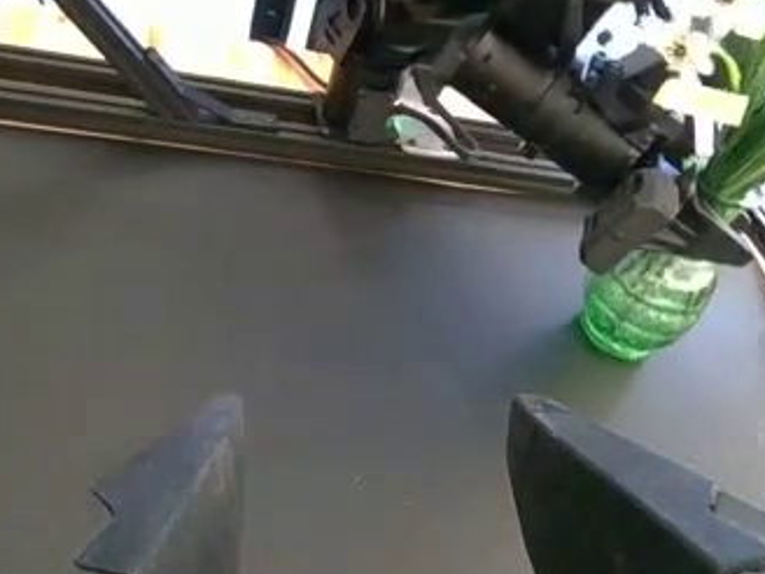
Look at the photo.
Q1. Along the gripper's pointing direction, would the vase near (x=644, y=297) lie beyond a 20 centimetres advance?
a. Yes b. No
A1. a

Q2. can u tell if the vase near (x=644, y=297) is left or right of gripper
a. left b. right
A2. b

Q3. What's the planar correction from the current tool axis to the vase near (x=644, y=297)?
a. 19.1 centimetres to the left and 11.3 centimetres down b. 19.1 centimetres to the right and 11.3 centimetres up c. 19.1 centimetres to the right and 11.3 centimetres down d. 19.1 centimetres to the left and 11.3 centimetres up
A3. c

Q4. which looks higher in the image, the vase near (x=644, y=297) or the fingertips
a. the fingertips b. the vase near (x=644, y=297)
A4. b

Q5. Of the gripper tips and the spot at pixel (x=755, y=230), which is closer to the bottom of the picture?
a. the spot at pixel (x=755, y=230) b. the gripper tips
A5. b

